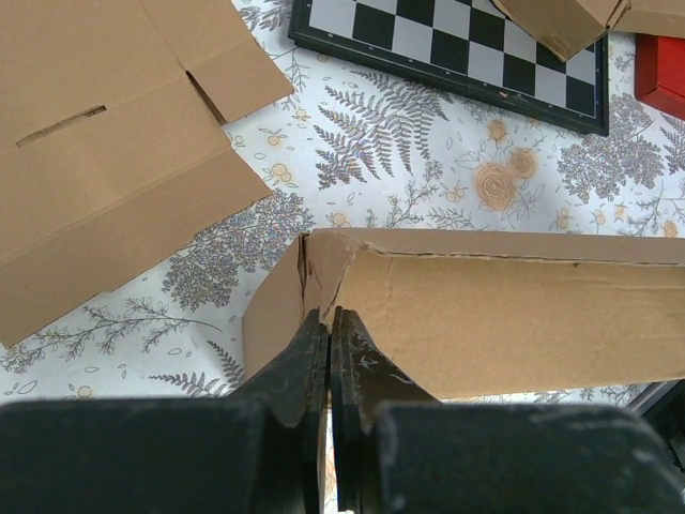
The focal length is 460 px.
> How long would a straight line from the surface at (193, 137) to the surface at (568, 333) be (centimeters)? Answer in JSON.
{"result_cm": 26.5}
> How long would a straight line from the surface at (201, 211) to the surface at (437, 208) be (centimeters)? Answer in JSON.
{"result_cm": 19.8}
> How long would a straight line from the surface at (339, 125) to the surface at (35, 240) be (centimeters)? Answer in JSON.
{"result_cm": 23.2}
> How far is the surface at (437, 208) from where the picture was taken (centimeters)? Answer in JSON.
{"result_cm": 39.2}
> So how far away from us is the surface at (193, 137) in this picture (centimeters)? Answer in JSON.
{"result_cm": 32.2}
